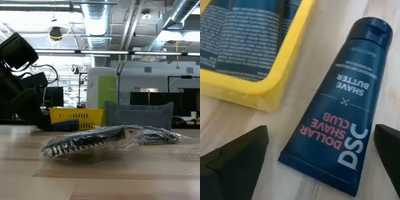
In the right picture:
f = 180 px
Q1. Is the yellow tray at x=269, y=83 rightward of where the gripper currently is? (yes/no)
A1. no

